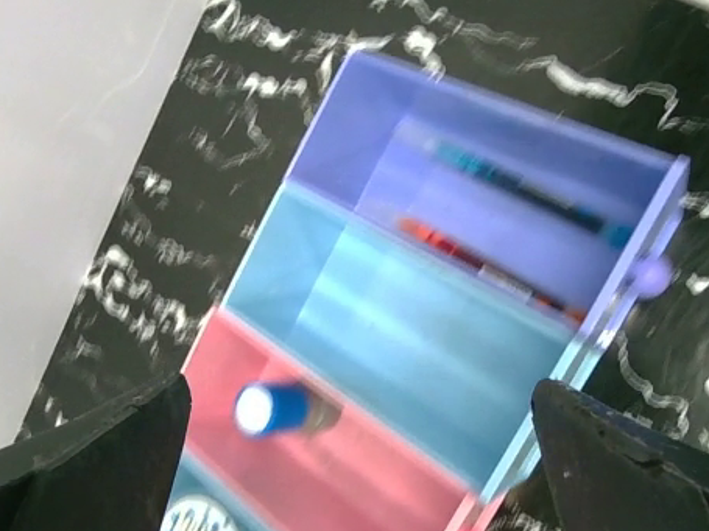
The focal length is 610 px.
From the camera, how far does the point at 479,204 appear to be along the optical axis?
0.333 meters

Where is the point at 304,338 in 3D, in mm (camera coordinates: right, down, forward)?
(-29, 44, 359)

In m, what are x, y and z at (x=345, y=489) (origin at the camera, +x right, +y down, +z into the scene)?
(-0.005, 0.129, 0.342)

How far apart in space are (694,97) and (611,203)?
0.064 m

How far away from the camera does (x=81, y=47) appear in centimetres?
41.1

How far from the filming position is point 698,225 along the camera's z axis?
28.4 cm

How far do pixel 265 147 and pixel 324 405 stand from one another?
0.182m

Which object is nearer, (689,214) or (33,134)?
(689,214)

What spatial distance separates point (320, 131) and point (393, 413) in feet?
0.479

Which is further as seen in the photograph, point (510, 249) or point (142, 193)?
point (142, 193)

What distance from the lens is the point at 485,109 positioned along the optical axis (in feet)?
0.911

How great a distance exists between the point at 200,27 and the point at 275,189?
0.153 metres

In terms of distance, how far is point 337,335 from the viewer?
1.182ft

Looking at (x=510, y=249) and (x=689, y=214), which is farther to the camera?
(x=510, y=249)

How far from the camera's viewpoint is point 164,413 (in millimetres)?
132

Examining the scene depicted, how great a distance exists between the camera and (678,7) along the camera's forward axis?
30.6 cm

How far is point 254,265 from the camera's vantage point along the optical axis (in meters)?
0.322

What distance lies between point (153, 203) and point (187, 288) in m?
0.077

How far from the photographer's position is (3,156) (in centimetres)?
40.0

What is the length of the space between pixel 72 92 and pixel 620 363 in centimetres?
38.0

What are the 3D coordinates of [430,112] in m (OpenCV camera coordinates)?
(0.041, -0.082, 0.332)

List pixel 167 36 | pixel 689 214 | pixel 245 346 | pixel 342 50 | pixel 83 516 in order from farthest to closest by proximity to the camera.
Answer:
pixel 167 36, pixel 342 50, pixel 245 346, pixel 689 214, pixel 83 516

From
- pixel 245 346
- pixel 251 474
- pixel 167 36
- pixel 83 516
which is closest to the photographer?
pixel 83 516
